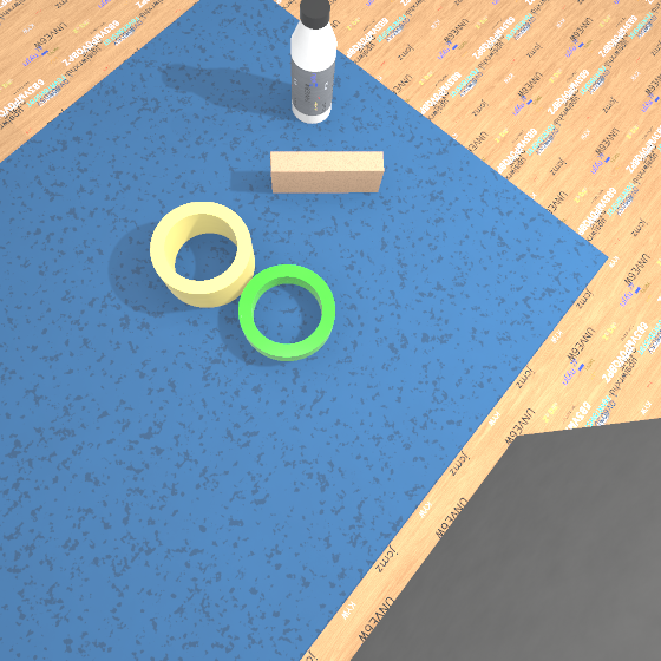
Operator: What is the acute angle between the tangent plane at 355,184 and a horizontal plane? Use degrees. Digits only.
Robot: 90
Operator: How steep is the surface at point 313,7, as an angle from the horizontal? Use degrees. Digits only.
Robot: 0
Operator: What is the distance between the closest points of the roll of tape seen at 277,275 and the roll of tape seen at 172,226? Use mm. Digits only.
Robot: 5
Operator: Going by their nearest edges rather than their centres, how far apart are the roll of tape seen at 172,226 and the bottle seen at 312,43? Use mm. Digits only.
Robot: 165
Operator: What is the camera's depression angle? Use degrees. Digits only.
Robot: 75
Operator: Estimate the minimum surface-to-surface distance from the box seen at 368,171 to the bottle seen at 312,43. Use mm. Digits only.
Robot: 71
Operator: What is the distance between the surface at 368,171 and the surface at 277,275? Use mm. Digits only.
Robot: 155
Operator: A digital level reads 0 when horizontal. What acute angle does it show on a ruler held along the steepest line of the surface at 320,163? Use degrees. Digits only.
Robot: 0
